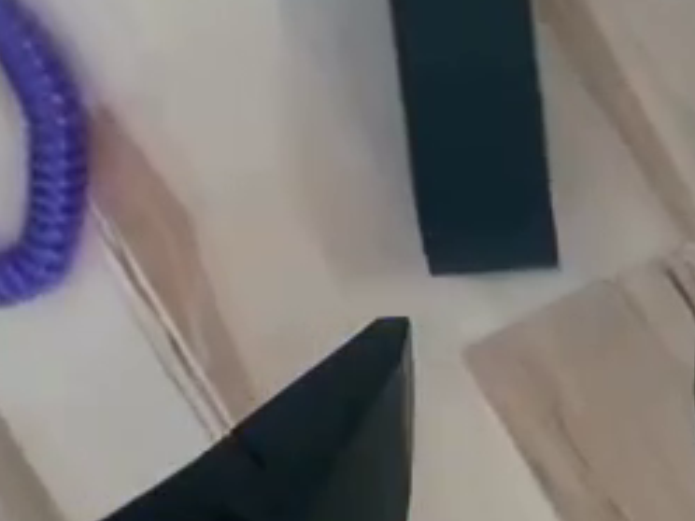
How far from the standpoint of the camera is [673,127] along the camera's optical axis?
124 mm

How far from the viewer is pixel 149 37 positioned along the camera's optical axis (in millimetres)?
149

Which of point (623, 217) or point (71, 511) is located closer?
point (623, 217)

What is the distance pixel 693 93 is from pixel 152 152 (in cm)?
8.7

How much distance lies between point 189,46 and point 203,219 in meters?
0.03

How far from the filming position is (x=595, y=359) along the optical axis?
0.452 feet

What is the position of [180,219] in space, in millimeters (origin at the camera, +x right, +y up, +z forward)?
(-27, 7, 157)

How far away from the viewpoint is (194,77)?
0.15m

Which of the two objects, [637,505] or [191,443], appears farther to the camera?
[191,443]

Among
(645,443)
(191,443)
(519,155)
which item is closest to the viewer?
(519,155)

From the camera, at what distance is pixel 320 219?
14.8 centimetres

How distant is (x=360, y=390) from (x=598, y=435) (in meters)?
0.07

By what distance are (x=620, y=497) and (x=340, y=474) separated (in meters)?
0.09

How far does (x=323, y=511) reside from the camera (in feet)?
0.22

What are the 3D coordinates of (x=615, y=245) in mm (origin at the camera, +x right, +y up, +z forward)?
(40, 2, 132)

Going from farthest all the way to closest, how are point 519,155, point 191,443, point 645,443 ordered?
point 191,443 → point 645,443 → point 519,155

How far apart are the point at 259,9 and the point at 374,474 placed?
8.5 cm

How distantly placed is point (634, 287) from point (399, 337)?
0.165ft

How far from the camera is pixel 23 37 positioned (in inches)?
5.97

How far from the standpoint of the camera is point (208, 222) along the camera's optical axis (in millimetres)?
155

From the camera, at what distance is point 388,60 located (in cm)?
13.6

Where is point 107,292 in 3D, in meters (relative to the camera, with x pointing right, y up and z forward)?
(-0.041, -0.005, 0.167)

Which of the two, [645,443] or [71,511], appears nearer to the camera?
[645,443]
